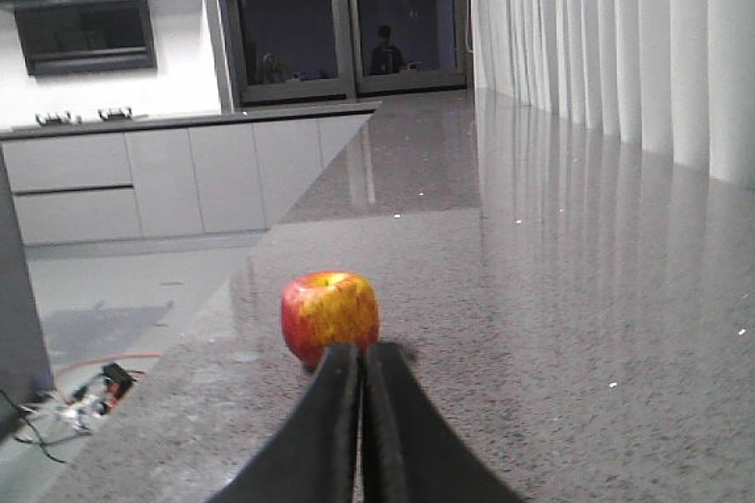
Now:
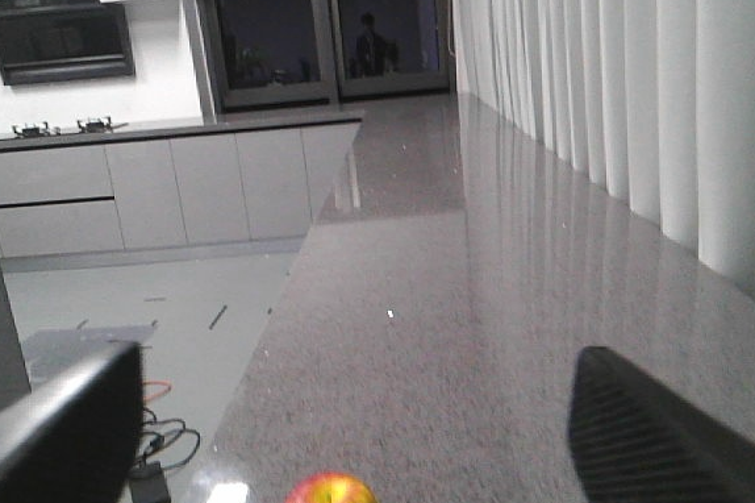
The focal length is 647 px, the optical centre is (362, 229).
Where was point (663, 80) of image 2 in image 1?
[675, 1]
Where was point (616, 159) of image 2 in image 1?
[629, 104]
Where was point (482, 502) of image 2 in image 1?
[479, 320]
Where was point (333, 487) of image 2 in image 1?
[331, 276]
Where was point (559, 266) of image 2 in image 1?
[568, 185]
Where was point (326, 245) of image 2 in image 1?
[337, 179]
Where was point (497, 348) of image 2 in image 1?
[503, 233]
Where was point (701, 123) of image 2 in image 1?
[712, 32]
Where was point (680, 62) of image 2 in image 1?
out of view
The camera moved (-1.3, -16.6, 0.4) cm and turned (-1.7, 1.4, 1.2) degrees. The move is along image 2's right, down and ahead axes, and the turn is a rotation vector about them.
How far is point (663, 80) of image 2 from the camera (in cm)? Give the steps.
In image 1: (675, 1)
Lens distortion: small
With the camera's turn undone = (675, 1) rotated by (1.7, -1.4, -1.2) degrees = (654, -24)
Disparity in y = -24 - 80 = -104 px
Pixels from centre = -24 - 229 = -253 px
Depth = (focal length × move down - pixels from centre × move ahead) / disparity = (647 × (-16.6) - (-253) × 0.4) / (-104) = (-10740.2 - (-101.2)) / (-104) = -10639 / (-104) = 102.3 cm
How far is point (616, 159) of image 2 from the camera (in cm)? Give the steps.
In image 1: (629, 104)
Lens distortion: small
With the camera's turn undone = (629, 104) rotated by (1.7, -1.4, -1.2) degrees = (609, 80)
Disparity in y = 80 - 159 = -79 px
Pixels from centre = 80 - 229 = -149 px
Depth = (focal length × move down - pixels from centre × move ahead) / disparity = (647 × (-16.6) - (-149) × 0.4) / (-79) = (-10740.2 - (-59.6)) / (-79) = -10680.6 / (-79) = 135.2 cm
